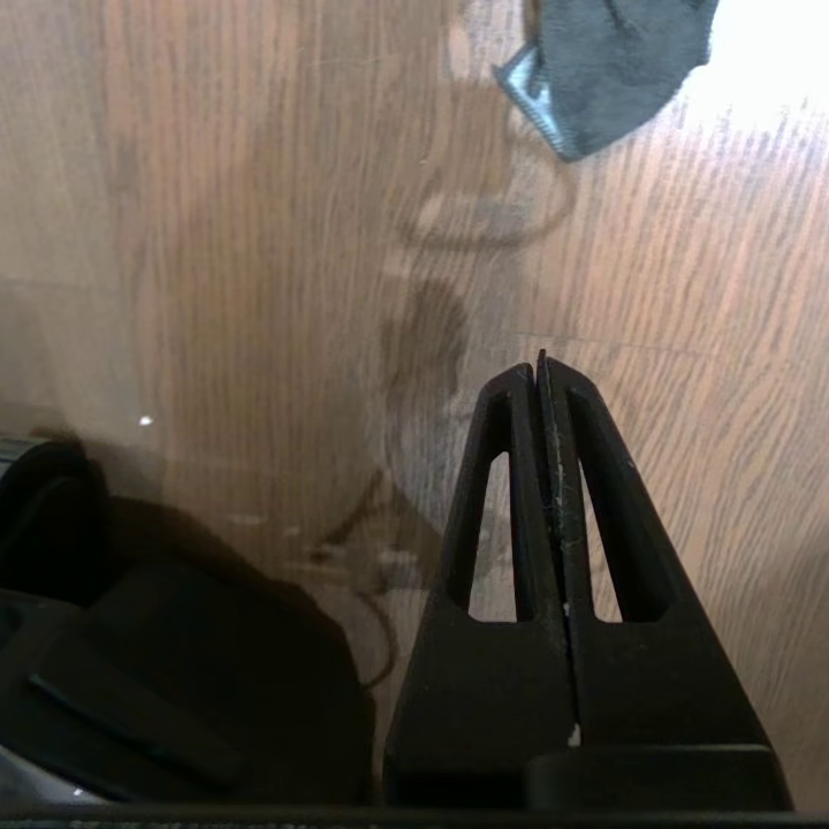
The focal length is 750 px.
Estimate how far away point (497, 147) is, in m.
0.41
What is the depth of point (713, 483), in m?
0.51
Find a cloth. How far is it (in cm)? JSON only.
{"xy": [613, 63], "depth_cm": 34.9}
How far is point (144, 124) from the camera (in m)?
0.42
